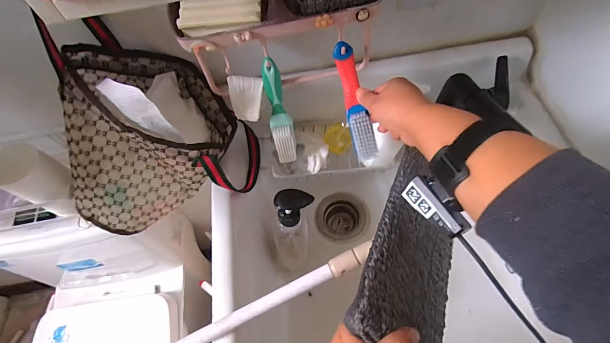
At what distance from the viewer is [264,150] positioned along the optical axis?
1.868 ft

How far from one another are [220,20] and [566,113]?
1.740ft

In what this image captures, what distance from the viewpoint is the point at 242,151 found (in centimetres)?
56.6

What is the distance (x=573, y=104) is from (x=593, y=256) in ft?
1.389

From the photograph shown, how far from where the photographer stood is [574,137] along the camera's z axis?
1.639 feet

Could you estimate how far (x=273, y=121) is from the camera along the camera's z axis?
494 millimetres

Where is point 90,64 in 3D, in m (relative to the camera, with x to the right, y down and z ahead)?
(-0.297, -0.148, 0.451)

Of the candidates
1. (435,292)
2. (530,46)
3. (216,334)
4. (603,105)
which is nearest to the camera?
(435,292)

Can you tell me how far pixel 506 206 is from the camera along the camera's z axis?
9.11 inches

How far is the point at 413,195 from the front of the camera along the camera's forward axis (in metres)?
0.334

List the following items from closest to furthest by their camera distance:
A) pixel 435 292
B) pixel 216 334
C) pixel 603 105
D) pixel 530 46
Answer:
pixel 435 292 → pixel 216 334 → pixel 603 105 → pixel 530 46

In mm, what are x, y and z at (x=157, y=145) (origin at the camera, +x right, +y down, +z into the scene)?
(-192, -34, 425)

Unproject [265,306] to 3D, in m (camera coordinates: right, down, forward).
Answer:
(-0.048, 0.164, 0.396)

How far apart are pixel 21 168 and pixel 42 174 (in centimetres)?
3.2

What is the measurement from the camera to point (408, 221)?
0.368 m

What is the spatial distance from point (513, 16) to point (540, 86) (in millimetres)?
126

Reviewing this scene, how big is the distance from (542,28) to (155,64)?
61.4 cm

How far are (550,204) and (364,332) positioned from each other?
0.163m

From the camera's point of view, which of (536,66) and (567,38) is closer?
(567,38)

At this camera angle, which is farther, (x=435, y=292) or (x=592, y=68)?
(x=592, y=68)

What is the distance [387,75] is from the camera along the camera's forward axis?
570mm

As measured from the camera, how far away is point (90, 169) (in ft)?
1.538
